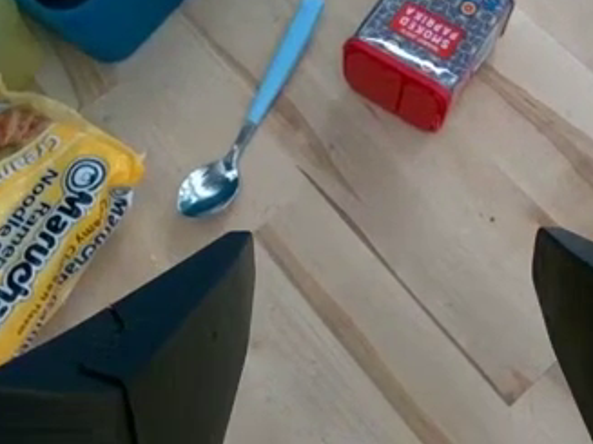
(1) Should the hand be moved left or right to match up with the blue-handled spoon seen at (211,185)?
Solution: left
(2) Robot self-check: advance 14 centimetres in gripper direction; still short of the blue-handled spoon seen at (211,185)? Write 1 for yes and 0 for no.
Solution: 1
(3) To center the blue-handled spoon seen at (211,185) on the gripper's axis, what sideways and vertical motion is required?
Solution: left 8.7 centimetres / down 7.0 centimetres
